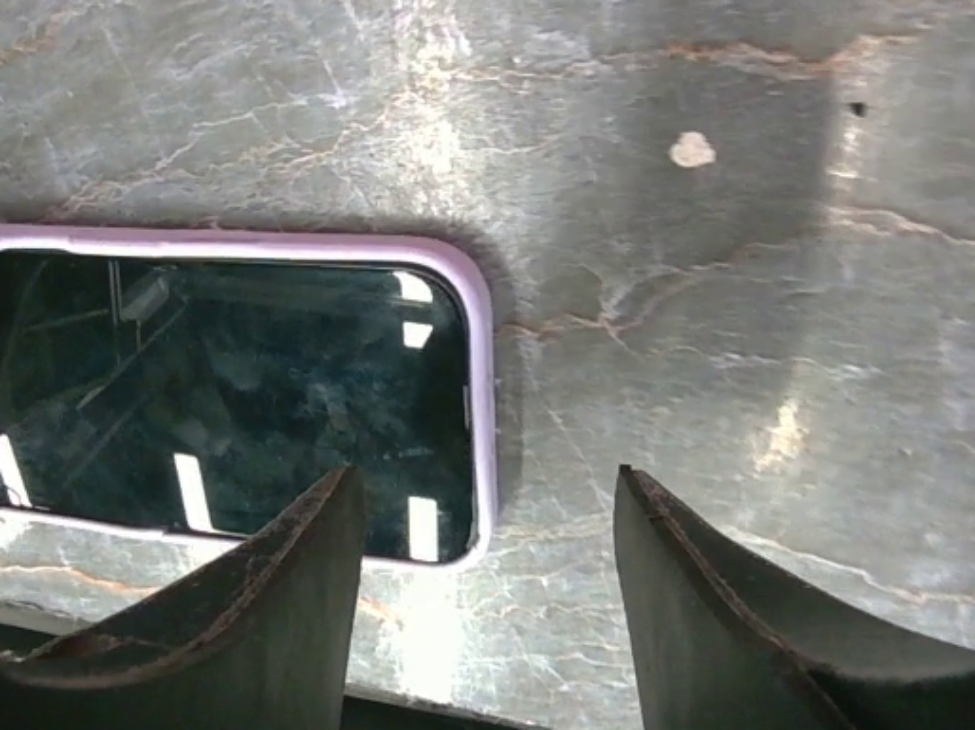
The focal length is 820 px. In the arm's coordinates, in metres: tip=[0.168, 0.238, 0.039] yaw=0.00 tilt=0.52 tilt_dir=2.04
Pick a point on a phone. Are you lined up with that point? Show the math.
Phone: pixel (169, 366)
Spot straight below the gripper: (523, 419)
Gap right in the picture: about -0.077 m
Gap up in the picture: about 0.010 m
Picture right, in the arm's axes = (cos(yaw), sin(yaw)) = (cos(0.00), sin(0.00)) = (1.000, 0.000)
Picture up, in the arm's axes = (-sin(yaw), cos(yaw)) = (0.000, 1.000)
Move = gap right * picture right + gap up * picture up = -0.077 * (1.000, 0.000) + 0.010 * (0.000, 1.000) = (-0.077, 0.010) m
New position = tip + move = (0.168, 0.238) + (-0.077, 0.010) = (0.091, 0.248) m
Distance to move = sqrt((-0.077)^2 + 0.010^2) = 0.078 m
Lined up (within 0.02 m)? 0.078 >= 0.02, so no
